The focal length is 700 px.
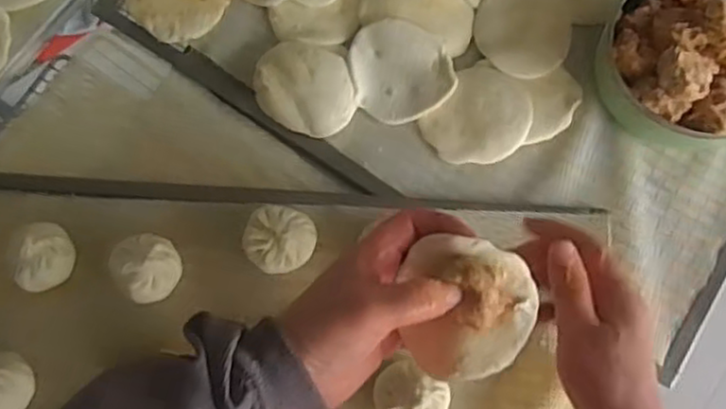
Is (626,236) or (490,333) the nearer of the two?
(490,333)

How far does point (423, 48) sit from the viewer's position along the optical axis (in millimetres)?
620

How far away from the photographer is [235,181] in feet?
2.01

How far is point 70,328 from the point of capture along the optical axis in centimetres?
55.0

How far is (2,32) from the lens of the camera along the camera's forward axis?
0.61 meters

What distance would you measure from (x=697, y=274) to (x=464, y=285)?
285 mm

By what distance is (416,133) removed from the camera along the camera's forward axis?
616mm

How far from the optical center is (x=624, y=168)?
24.28 inches

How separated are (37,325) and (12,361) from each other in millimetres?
37

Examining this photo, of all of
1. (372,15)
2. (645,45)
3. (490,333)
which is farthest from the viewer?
(372,15)

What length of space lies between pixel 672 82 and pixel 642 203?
10.5 cm

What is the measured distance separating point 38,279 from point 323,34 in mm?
321

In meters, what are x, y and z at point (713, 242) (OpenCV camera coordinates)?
(0.283, 0.030, 0.604)

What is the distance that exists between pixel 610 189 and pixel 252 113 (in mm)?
315

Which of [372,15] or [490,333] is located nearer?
[490,333]

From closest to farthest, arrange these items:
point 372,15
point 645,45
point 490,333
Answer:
point 490,333 < point 645,45 < point 372,15

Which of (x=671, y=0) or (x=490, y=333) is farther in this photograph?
(x=671, y=0)

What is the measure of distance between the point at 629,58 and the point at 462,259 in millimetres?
268

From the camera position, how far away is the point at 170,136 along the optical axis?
62.2 centimetres

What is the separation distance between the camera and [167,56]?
0.63 meters

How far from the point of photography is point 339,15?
634mm

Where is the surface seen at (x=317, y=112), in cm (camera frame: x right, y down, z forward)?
(-4.0, -8.0, 60.3)

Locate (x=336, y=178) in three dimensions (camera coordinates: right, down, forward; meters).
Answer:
(-0.024, -0.023, 0.615)
